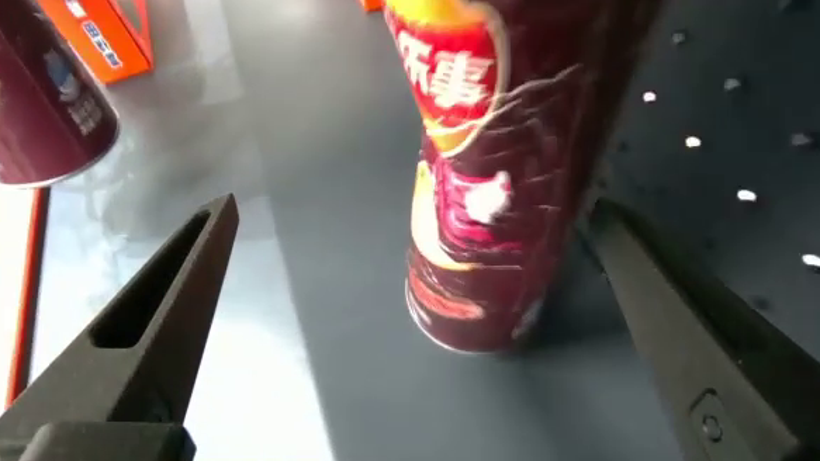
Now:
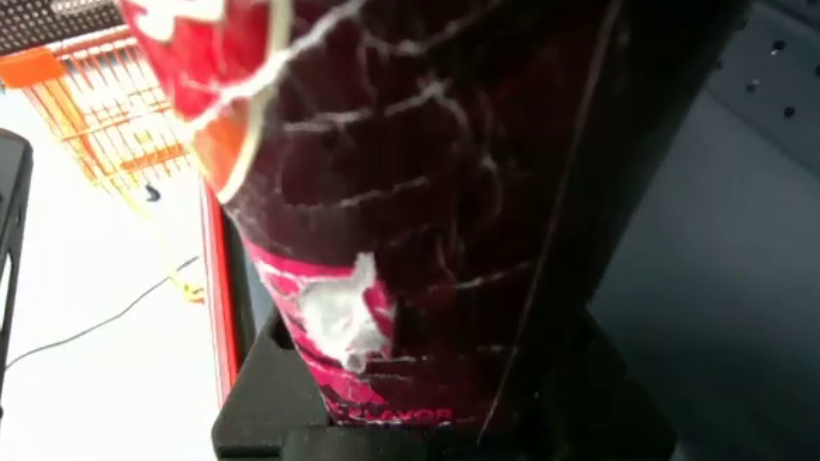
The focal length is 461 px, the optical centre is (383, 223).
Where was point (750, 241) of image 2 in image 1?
hidden
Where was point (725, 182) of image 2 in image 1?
hidden
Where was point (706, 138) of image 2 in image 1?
hidden
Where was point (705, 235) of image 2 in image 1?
hidden
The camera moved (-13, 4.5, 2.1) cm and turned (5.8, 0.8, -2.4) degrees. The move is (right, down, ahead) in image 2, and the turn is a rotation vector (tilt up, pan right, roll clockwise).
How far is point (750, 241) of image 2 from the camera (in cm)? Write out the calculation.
In image 1: hidden, so can't triangulate
Estimated depth ≈ 23.9 cm
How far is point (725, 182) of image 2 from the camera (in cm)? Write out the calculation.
In image 1: hidden, so can't triangulate
Estimated depth ≈ 26.6 cm
